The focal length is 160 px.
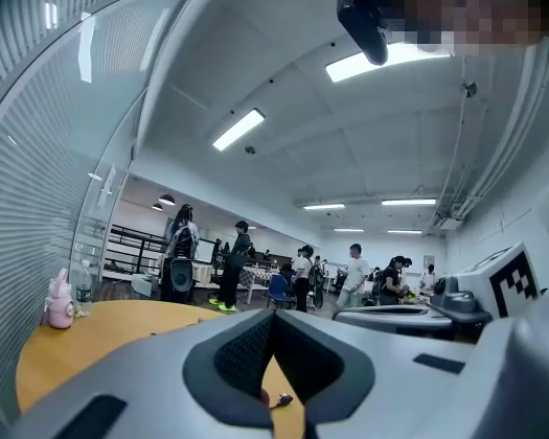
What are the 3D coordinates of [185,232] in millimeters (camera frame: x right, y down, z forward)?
(-1187, 159, 1944)

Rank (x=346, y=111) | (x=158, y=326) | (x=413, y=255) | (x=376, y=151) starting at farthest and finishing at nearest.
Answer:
(x=413, y=255), (x=376, y=151), (x=346, y=111), (x=158, y=326)

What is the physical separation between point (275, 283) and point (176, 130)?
4017 mm

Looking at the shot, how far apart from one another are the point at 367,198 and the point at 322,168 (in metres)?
1.929

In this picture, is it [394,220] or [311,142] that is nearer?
[311,142]

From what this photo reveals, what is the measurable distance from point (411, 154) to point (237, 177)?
430.7cm

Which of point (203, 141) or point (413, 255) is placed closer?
point (203, 141)

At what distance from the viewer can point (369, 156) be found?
321.3 cm

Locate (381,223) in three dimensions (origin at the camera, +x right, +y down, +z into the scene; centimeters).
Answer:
(429.5, 7.8, 569.0)

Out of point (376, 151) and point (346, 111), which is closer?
point (346, 111)

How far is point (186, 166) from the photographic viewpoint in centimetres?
331.1

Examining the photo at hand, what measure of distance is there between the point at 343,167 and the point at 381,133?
136.7 cm

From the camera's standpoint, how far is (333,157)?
360.1cm

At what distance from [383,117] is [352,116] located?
53.8cm

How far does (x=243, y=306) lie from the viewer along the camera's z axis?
2.999 m

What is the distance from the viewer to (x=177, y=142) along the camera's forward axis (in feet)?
10.145

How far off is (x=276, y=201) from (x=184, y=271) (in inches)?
162.27

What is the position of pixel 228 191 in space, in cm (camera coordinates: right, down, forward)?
(-123.2, -75.8, 416.1)

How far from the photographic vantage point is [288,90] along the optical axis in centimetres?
224.1

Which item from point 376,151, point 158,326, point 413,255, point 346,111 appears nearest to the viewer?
point 158,326

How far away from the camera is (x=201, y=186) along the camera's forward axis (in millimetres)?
3594

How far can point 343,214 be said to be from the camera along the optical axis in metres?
6.052

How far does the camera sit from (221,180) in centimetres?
399.1
